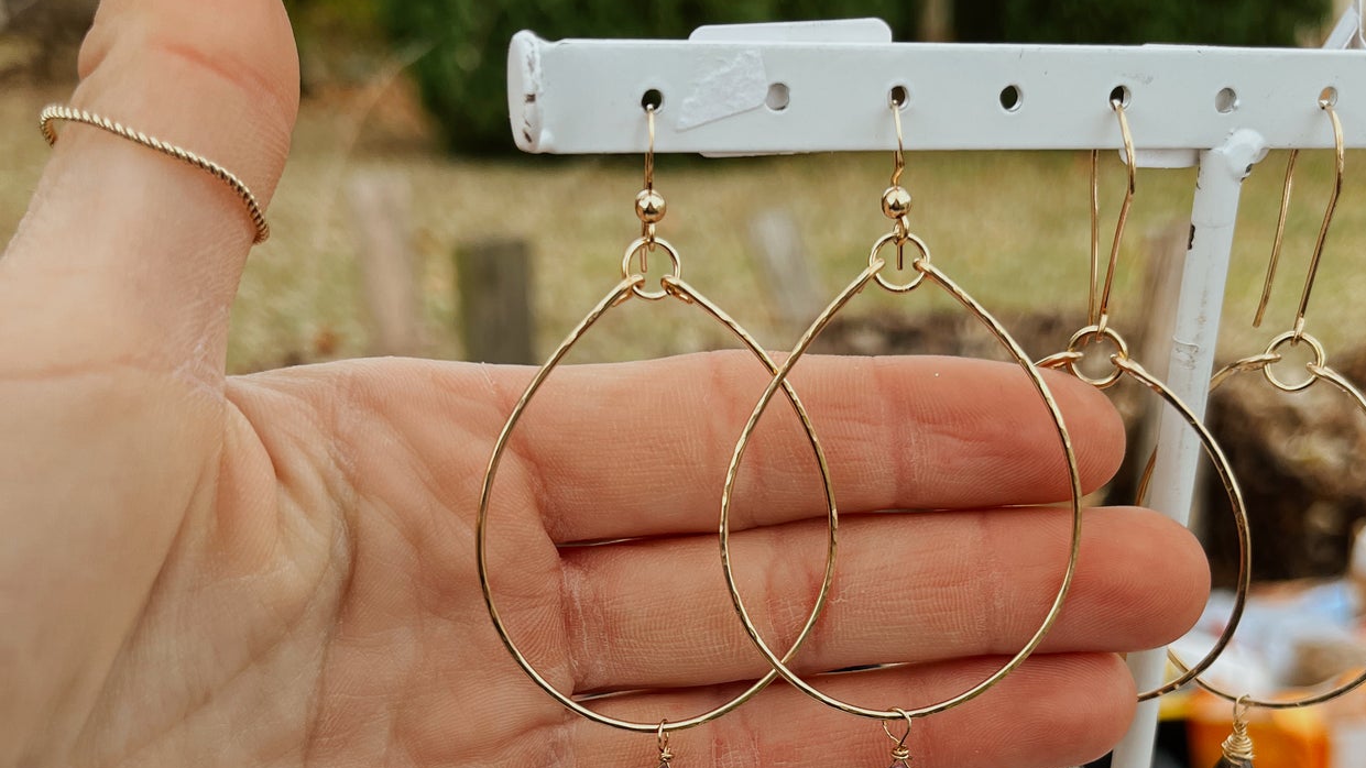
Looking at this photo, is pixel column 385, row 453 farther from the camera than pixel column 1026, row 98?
Yes
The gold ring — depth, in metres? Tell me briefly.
It's about 0.182 m away.
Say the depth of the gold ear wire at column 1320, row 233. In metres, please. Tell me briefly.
About 0.202 m from the camera.
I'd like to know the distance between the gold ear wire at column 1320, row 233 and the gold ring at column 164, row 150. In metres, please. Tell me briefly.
They're about 0.105 m apart.
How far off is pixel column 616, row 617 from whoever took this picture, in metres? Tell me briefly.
0.222 m.
